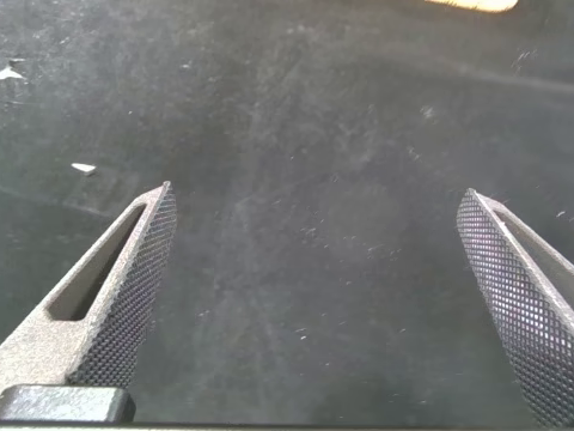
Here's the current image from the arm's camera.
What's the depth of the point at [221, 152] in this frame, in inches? Approx. 13.7in
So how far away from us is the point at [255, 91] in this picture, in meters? Approx. 0.371m
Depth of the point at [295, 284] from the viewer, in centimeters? Approx. 30.6cm
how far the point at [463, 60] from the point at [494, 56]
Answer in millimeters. Approx. 32mm
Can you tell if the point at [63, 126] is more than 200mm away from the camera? Yes
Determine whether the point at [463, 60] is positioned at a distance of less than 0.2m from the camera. No
